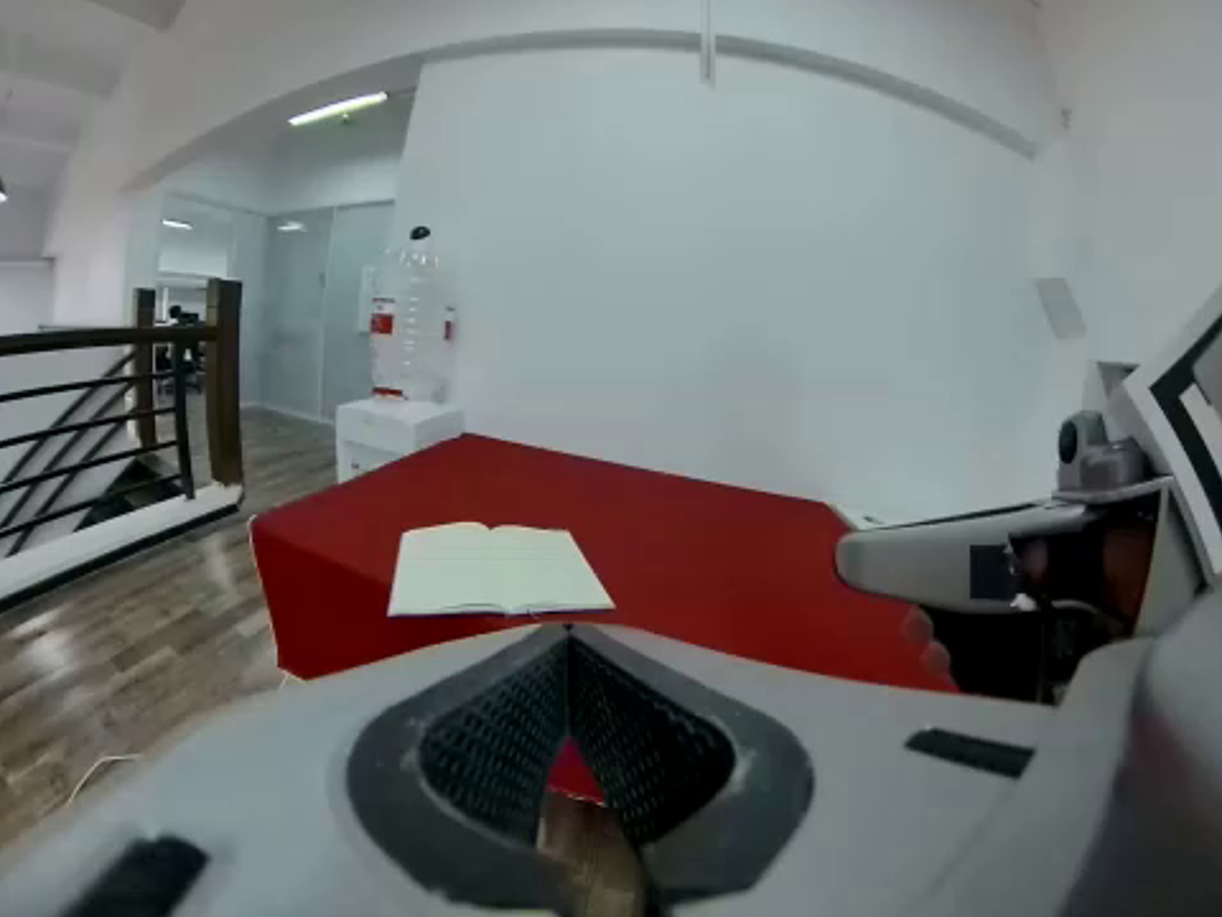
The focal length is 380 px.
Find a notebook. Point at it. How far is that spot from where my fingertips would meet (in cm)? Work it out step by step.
Where the fingertips would meet: at (587, 615), depth ≈ 11.0 cm
Notebook: at (492, 571), depth ≈ 53.6 cm
Forward = object depth - fingertip depth = 53.6 - 11.0 = 42.6 cm
Right of the fingertips ≈ -10.8 cm
Down from the fingertips ≈ 14.1 cm
Distance = sqrt(forward^2 + right^2 + down^2) = sqrt(42.6^2 + (-10.8)^2 + 14.1^2) = 46.2 cm
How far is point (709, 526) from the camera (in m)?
0.801
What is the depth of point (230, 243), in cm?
357.4
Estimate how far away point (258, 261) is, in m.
4.020
